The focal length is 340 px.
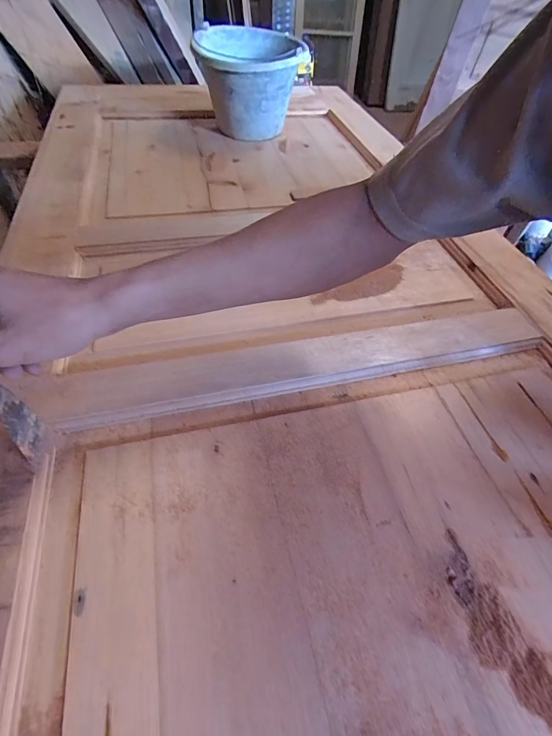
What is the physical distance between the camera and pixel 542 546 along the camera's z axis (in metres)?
0.311

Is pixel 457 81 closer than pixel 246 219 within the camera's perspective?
No

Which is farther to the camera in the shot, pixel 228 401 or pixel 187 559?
pixel 228 401

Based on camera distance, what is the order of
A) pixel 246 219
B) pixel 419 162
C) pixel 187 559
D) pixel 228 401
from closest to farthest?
1. pixel 419 162
2. pixel 187 559
3. pixel 228 401
4. pixel 246 219

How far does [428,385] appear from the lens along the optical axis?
0.421 meters

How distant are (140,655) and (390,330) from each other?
41.4 centimetres

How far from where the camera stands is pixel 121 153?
746 millimetres

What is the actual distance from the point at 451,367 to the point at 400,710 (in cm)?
34.1

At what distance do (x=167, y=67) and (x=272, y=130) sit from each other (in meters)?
0.699

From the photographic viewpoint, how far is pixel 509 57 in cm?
20.3

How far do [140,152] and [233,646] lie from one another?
2.901ft

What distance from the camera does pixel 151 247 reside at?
54.7cm

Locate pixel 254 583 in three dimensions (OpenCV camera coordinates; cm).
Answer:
(-1.7, 17.7, 28.2)

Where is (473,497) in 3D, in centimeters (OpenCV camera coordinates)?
(19.4, 12.7, 33.6)

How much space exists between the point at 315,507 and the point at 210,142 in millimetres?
858

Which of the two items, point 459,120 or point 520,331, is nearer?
point 459,120

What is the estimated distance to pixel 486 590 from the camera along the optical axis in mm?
289

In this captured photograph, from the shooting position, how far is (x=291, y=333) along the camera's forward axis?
45.5 cm

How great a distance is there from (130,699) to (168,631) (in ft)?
0.141

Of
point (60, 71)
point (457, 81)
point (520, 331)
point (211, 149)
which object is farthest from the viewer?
point (457, 81)

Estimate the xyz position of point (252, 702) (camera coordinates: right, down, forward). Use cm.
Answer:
(-1.7, 23.3, 23.9)

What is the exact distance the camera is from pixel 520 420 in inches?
15.40

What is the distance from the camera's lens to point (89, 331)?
9.48 inches
